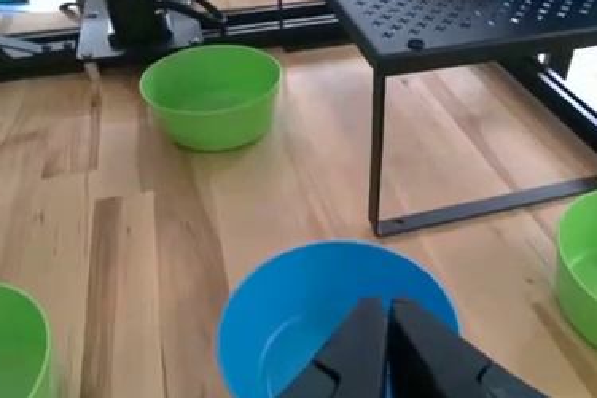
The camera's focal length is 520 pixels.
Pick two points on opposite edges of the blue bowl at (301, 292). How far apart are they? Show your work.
Real span ~ 11.6 cm
Edges: (219, 353), (424, 270)
Span in the image = sqrt((424 - 219)**2 + (353 - 270)**2) = 221 px
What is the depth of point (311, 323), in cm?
31.0
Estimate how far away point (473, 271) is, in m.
0.346
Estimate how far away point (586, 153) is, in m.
0.442
